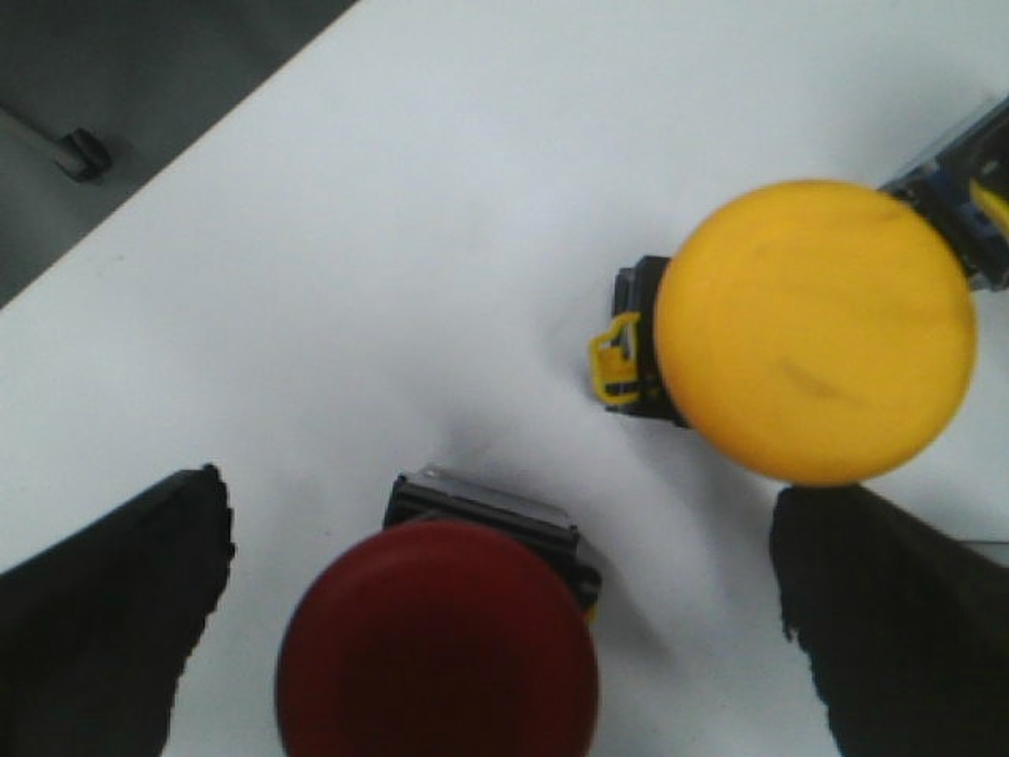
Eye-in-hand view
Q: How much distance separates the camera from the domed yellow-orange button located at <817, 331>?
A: About 9.3 centimeters
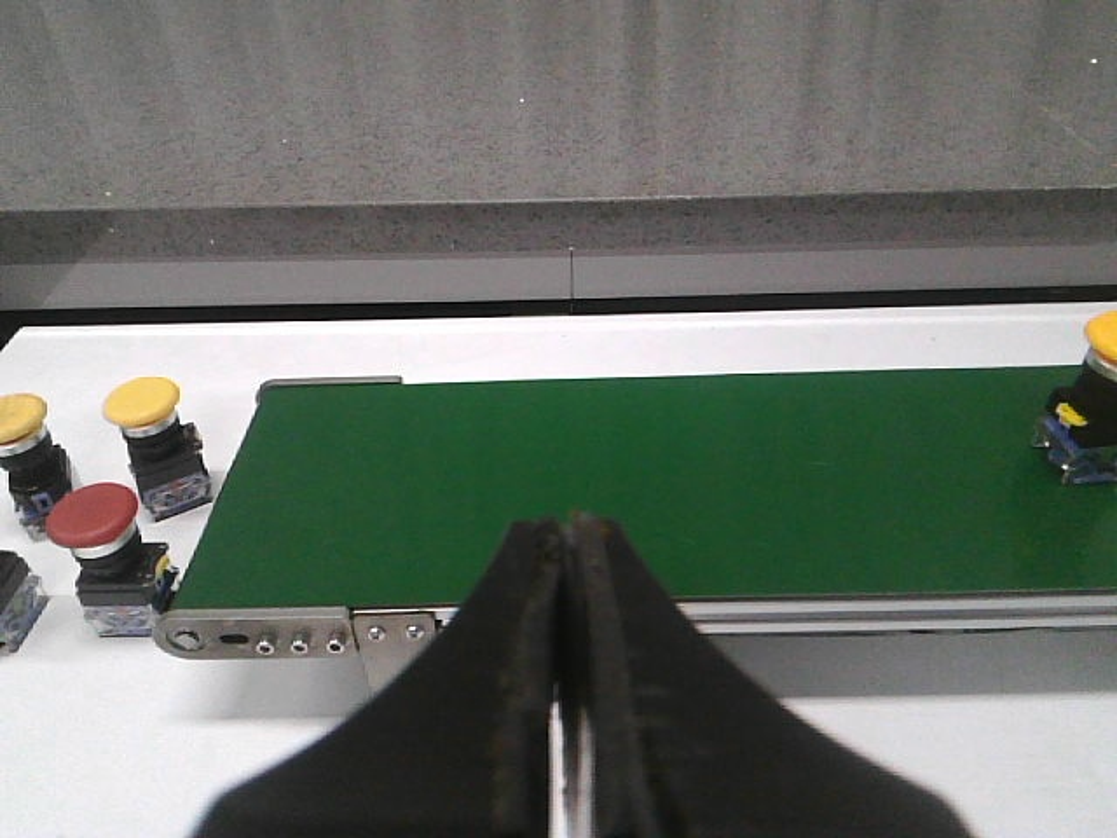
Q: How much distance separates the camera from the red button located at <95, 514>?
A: About 38.7 centimeters
